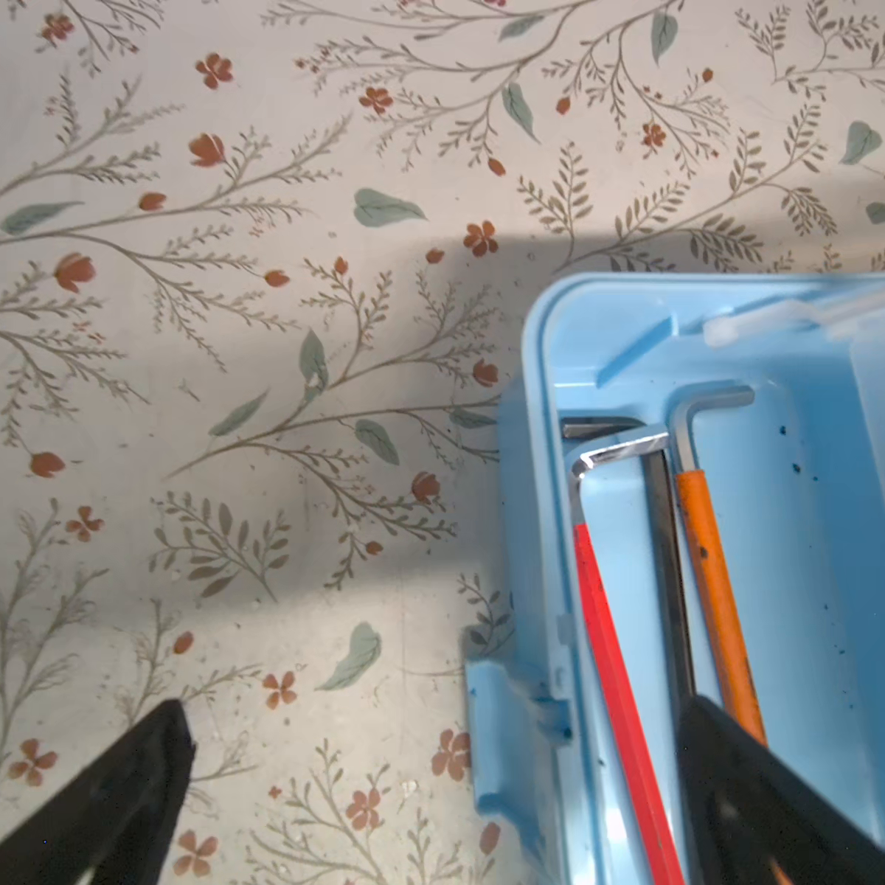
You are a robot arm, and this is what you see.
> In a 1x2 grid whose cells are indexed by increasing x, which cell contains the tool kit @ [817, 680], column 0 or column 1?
column 1
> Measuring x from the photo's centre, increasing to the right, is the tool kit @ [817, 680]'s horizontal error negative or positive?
positive
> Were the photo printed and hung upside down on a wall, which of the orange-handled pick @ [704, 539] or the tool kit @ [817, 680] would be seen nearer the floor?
the orange-handled pick
